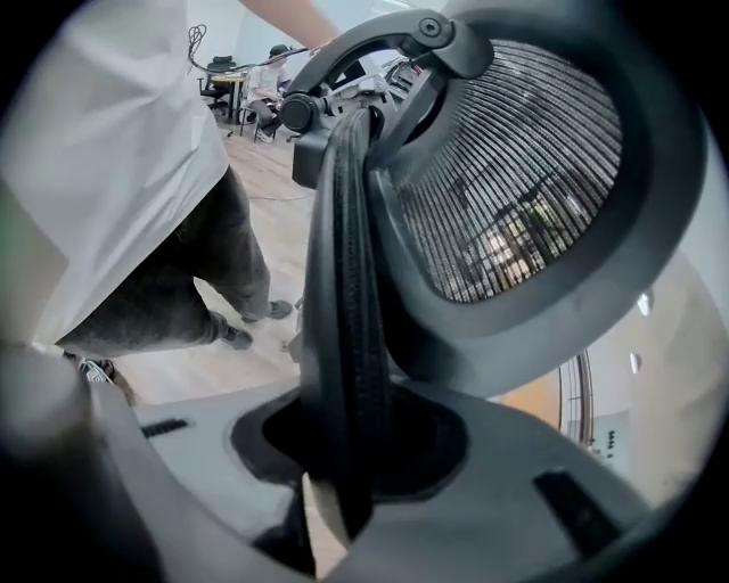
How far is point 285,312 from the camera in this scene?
39.88 inches

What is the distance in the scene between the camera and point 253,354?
2.809 feet

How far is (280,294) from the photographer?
3.541ft

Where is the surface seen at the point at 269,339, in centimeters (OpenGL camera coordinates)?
(-52.1, -29.7, -92.9)

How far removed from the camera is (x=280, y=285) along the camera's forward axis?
3.639 feet

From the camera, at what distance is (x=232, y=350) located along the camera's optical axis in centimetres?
81.9

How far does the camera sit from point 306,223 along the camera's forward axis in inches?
56.51

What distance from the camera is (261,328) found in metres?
0.94

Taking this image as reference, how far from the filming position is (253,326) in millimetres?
928

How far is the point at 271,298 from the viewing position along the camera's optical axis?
3.404ft

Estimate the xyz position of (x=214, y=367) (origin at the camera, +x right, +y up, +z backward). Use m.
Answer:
(-0.780, -0.425, -0.730)

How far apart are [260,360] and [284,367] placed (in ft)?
0.47

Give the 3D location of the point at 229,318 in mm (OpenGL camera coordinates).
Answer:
(-772, -173, -889)
